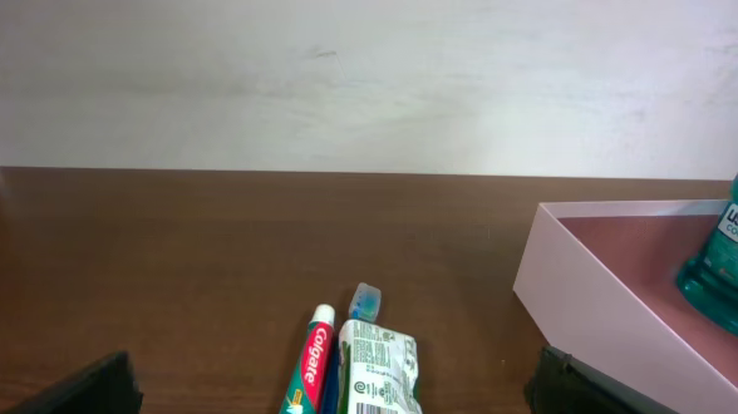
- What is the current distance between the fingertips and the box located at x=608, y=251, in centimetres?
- My estimate: 36.8 cm.
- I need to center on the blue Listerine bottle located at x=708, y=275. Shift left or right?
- I'd say right.
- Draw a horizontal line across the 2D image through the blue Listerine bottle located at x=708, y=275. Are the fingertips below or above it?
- The fingertips appear below the blue Listerine bottle located at x=708, y=275 in the 2D image.
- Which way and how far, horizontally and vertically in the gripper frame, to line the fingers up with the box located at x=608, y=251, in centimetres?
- Shift 24.6 cm right and 11.0 cm down.
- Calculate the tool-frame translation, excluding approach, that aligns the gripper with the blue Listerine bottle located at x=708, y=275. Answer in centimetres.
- Shift 32.1 cm right and 11.9 cm down.
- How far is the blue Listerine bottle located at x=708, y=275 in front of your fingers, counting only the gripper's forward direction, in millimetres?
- 225 mm forward.
